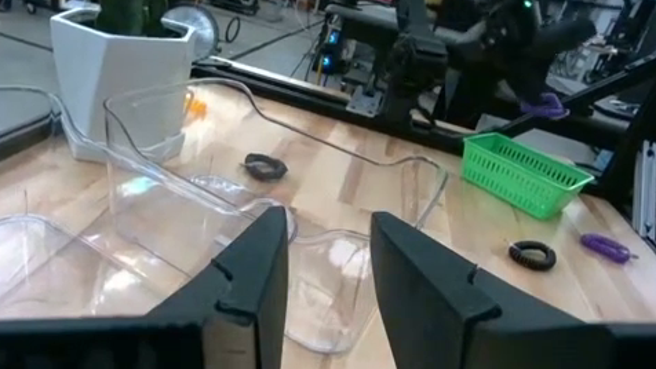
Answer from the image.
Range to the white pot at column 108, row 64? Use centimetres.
Maybe 41.8 cm.

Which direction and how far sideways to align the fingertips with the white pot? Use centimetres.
About 18.7 cm left.

